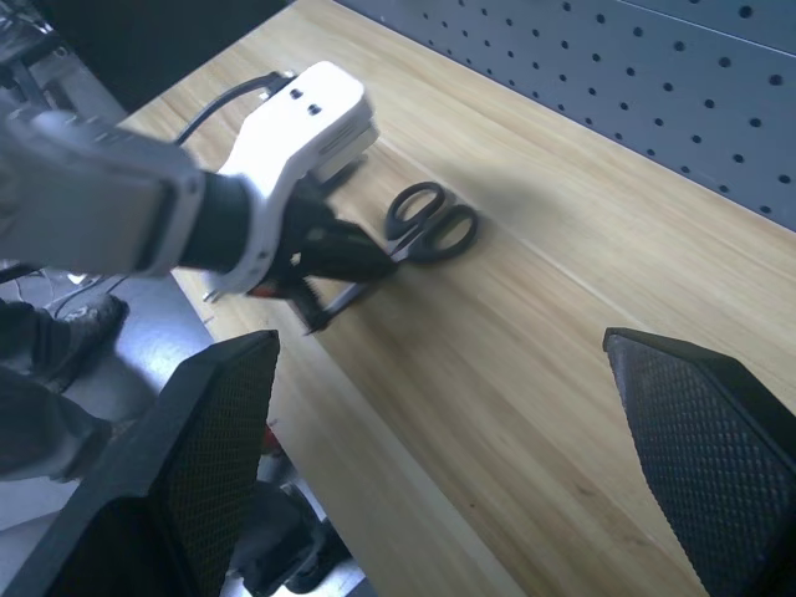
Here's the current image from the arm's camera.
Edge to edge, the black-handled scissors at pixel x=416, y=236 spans 6 centimeters.
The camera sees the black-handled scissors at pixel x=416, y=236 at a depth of 33 centimeters.
